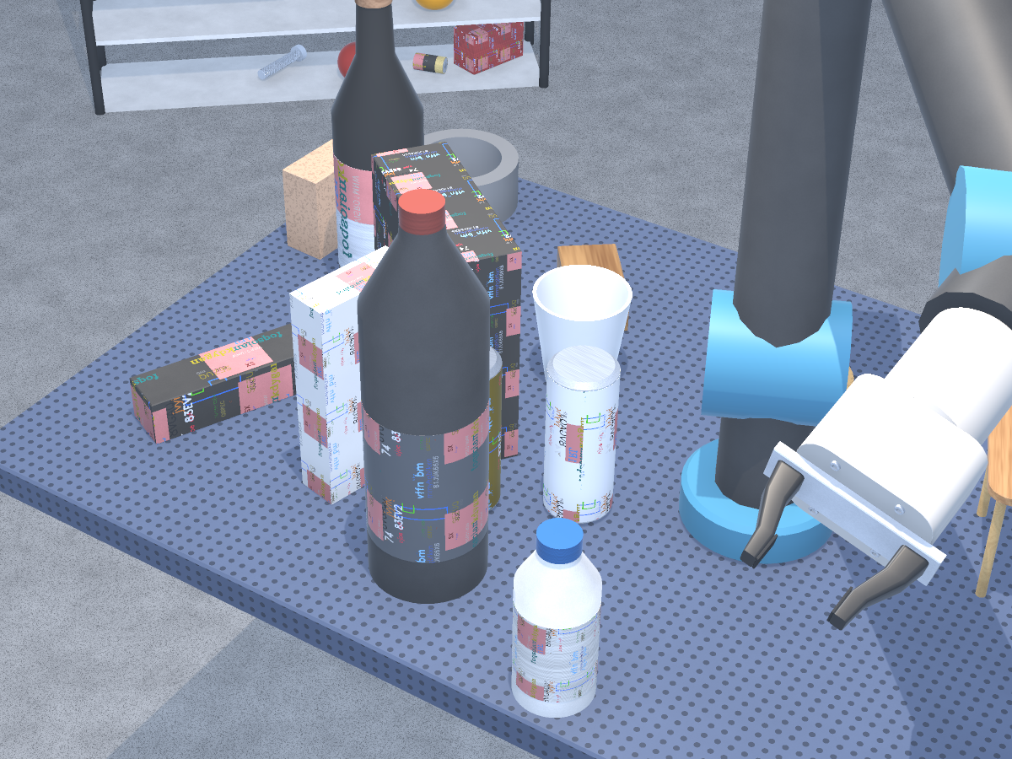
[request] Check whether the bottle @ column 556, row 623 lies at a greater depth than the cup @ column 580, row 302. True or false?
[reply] false
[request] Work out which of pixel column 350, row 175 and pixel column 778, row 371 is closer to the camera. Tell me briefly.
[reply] Pixel column 778, row 371 is nearer the lens.
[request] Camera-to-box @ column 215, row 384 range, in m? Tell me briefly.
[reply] About 1.48 metres.
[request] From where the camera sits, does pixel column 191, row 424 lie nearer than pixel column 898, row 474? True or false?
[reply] false
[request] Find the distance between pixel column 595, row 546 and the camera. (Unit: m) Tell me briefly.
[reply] Maybe 1.39 metres.
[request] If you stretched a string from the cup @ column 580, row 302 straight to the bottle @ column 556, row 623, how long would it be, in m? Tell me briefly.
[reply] 0.41 metres or so.
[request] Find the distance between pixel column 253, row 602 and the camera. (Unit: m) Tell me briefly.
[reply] About 1.36 metres from the camera.
